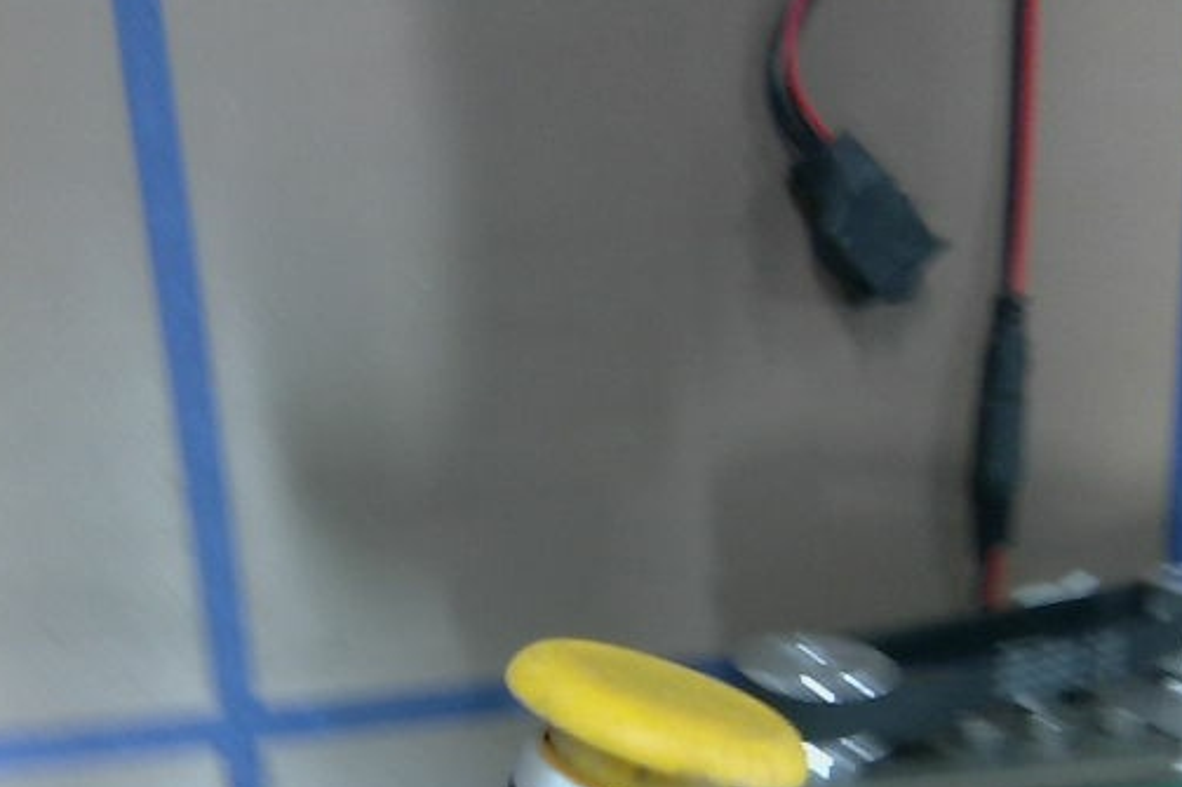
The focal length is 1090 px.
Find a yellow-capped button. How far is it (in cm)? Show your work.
Position in the image: (661, 736)
Edge pixels: (506, 680), (800, 786)
Apparent size = √((800 − 506)² + (786 − 680)²) = 313 px
True size ≈ 4.0 cm
Depth = focal length × true size ÷ apparent size = 1090 × 4.0 ÷ 313 = 13.9 cm
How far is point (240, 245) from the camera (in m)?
0.24
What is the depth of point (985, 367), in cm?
25.8
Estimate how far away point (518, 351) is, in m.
0.25
